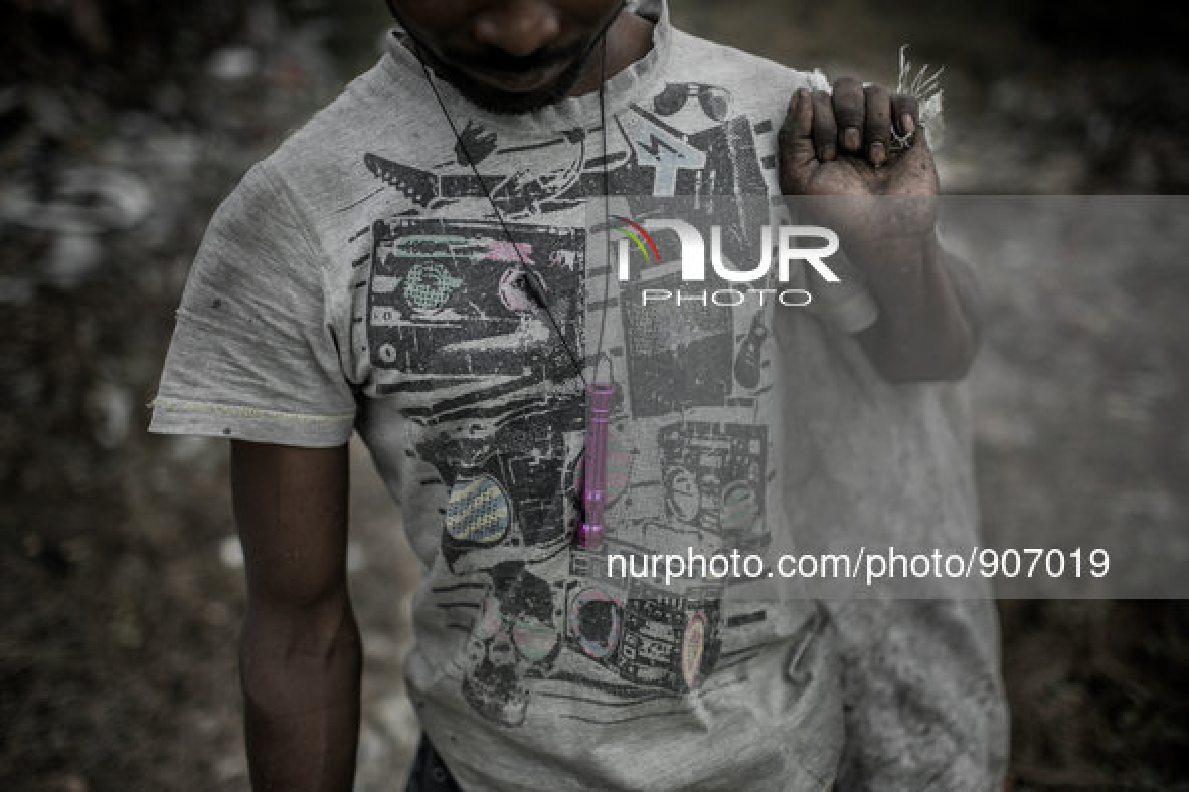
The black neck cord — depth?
~0.685 m
